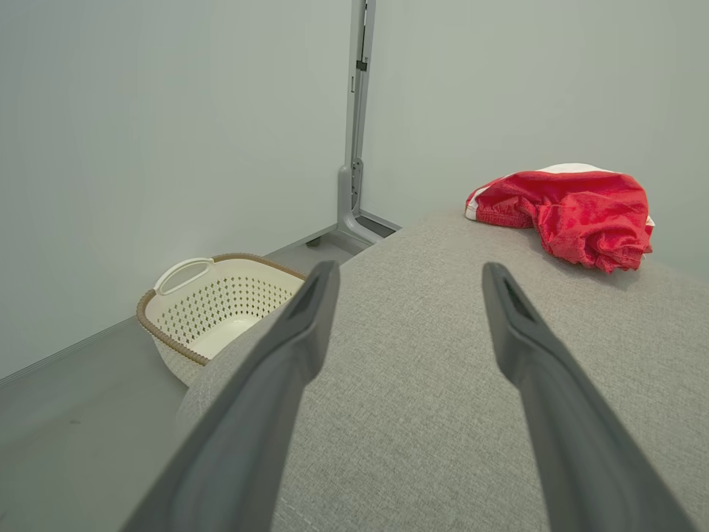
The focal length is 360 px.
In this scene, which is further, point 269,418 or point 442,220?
point 442,220

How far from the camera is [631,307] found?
32.7 cm

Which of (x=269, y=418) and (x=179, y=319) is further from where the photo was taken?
(x=179, y=319)

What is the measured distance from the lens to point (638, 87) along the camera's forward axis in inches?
22.72

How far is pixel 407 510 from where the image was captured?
0.671 ft

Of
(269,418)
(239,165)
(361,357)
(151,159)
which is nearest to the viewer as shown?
(269,418)

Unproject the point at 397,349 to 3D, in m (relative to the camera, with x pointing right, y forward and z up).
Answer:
(0.035, 0.287, -0.067)

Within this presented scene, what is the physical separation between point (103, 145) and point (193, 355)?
0.329 metres

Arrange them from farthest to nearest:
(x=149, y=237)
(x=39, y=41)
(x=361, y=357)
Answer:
(x=149, y=237) > (x=39, y=41) > (x=361, y=357)

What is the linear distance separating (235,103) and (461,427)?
0.657 m

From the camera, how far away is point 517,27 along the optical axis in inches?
26.17

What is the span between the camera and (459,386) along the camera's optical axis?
258 mm

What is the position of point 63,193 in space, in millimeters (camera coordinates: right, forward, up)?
(-405, 537, 101)

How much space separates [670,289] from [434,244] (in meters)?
0.274

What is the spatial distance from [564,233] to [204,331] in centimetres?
65.4

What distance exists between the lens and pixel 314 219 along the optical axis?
953 mm

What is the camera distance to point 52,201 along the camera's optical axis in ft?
1.737

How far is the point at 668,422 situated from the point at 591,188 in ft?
0.909

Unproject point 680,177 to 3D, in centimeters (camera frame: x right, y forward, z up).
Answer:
(61.0, 58.8, 16.5)

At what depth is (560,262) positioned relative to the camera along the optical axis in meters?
0.394

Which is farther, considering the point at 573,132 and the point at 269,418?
the point at 573,132

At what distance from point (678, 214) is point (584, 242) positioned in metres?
0.451

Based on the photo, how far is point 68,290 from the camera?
591 millimetres
